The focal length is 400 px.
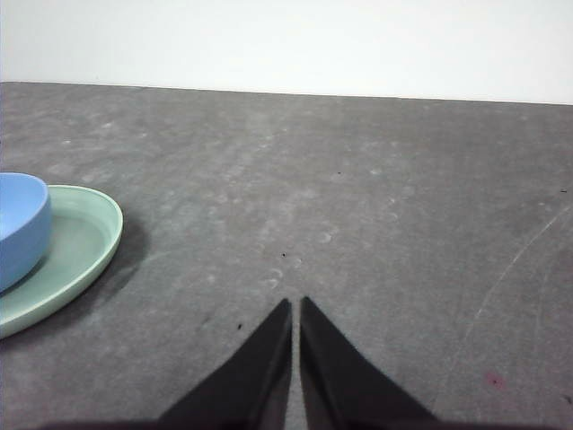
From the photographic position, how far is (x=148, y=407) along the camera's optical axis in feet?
0.747

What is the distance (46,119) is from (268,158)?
397mm

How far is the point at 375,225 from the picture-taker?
14.56 inches

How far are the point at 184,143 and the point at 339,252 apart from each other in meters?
0.311

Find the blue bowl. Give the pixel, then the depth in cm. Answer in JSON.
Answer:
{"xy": [19, 227], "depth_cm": 27.8}

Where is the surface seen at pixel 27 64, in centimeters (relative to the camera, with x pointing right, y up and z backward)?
(-52.5, 30.7, -83.1)

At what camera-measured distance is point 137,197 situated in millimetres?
434

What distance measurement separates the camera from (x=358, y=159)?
19.39 inches

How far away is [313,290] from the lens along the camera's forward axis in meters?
0.302

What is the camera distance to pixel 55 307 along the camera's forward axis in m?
0.278

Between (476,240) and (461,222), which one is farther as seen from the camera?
(461,222)

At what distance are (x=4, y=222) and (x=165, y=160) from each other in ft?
0.634

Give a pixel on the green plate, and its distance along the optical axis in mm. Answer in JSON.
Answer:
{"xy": [83, 247], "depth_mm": 353}

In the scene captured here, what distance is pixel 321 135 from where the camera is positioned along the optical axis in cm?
56.2

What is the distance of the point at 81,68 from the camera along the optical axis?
0.809 meters

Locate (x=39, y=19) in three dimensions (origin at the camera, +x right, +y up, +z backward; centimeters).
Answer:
(-46.8, 37.1, -77.3)

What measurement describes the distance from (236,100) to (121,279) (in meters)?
0.464

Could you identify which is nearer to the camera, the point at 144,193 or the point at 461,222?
the point at 461,222
